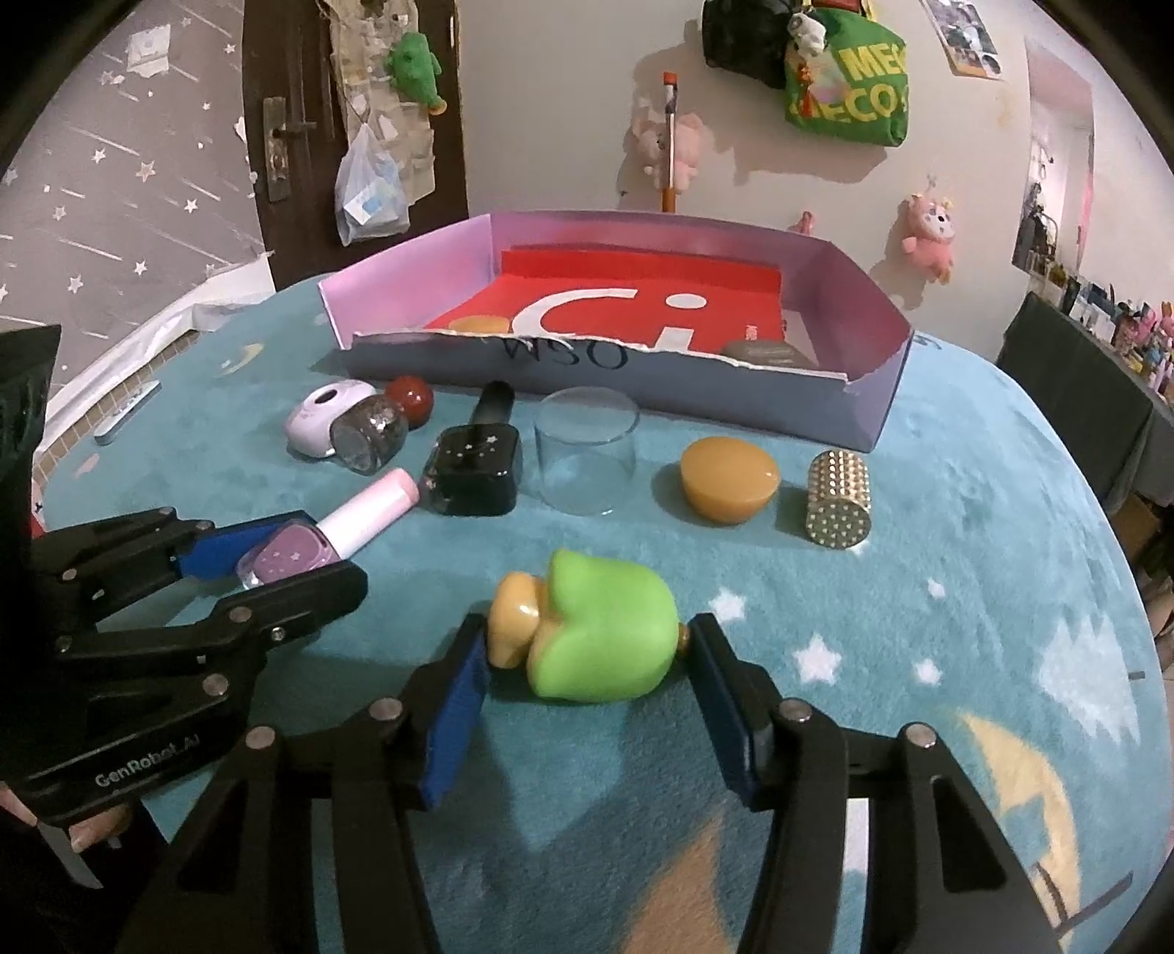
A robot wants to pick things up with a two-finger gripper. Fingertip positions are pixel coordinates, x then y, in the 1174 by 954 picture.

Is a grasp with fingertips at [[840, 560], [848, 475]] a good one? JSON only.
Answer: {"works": true}

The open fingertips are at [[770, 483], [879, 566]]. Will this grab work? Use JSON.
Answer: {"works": false, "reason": "blocked"}

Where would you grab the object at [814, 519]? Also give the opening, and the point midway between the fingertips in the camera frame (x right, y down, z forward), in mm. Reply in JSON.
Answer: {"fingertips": [[748, 488], [903, 527]], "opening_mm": 67, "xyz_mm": [93, 0, 154]}

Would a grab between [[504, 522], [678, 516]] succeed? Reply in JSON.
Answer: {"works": false, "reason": "slips"}

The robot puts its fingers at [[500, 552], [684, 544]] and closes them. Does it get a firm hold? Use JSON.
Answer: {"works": false, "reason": "misses"}

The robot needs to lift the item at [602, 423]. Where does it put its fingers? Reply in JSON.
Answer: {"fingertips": [[513, 466], [666, 462]]}

